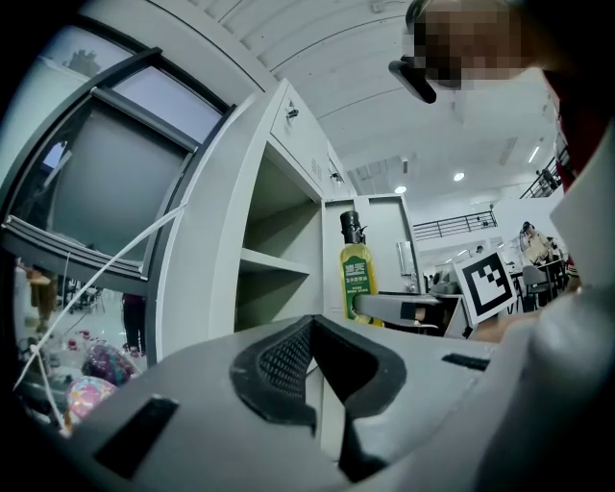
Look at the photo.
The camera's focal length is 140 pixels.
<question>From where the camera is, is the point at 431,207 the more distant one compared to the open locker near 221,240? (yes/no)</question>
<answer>yes</answer>
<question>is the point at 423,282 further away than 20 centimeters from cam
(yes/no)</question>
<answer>yes</answer>
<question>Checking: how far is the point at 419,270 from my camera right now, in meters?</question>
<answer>0.312 meters</answer>
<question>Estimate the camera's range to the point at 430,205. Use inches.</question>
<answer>191.5 inches</answer>
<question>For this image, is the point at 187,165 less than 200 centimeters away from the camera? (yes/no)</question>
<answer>yes</answer>
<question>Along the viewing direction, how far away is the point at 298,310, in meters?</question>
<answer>0.402 meters</answer>
